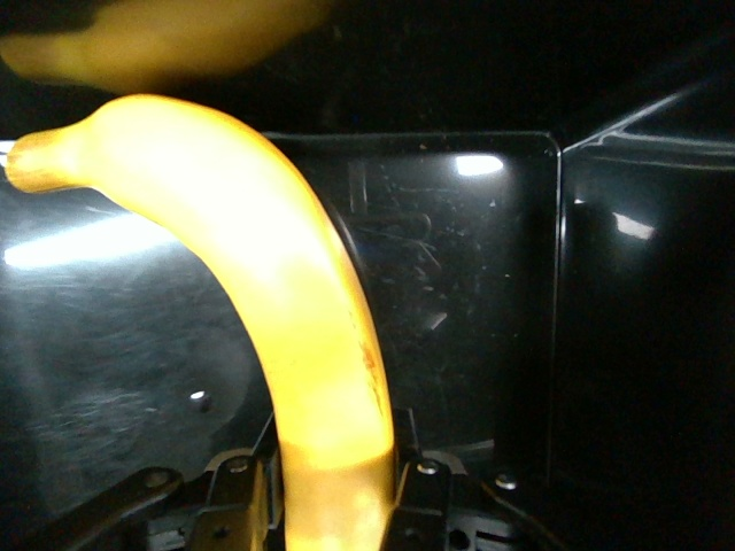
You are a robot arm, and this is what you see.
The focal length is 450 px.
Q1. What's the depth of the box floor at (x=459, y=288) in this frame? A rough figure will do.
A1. 18 cm

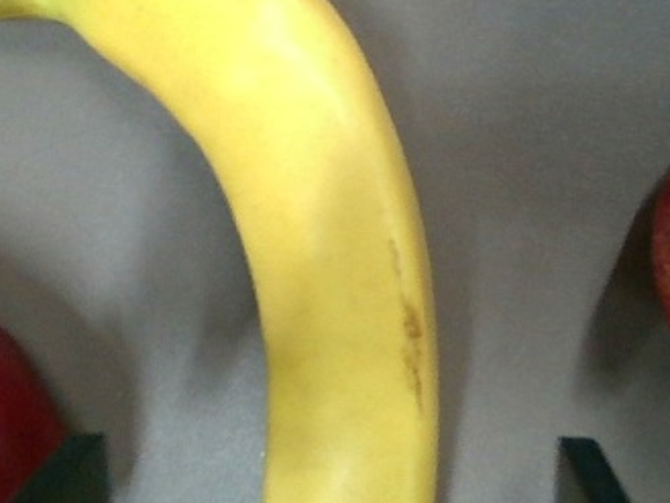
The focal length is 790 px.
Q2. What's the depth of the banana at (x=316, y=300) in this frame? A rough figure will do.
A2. 15 cm

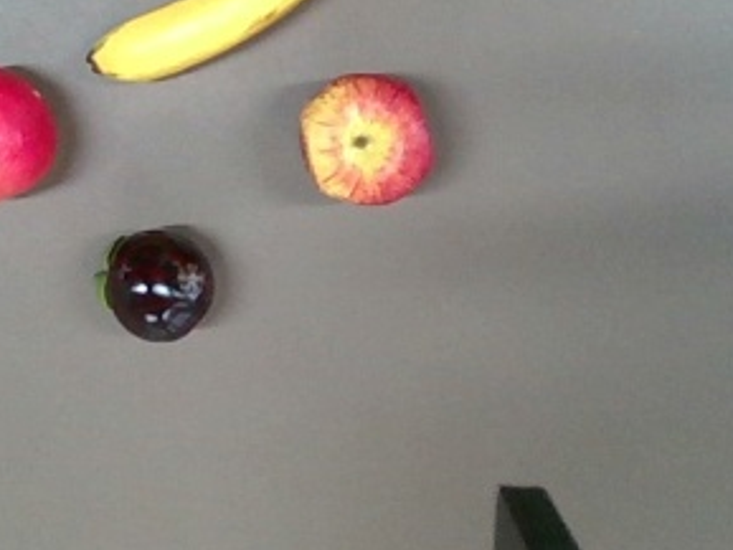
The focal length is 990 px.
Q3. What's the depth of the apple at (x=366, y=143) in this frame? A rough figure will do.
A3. 49 cm

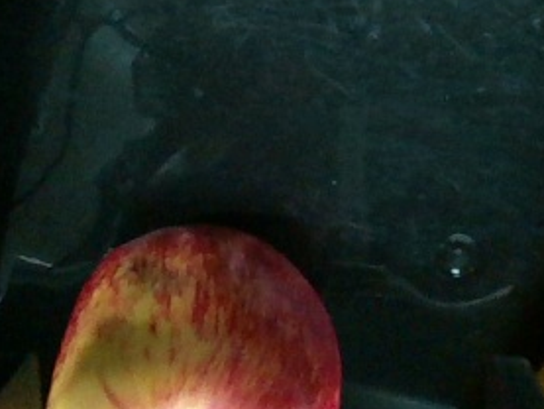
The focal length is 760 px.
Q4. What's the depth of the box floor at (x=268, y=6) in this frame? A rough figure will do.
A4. 19 cm

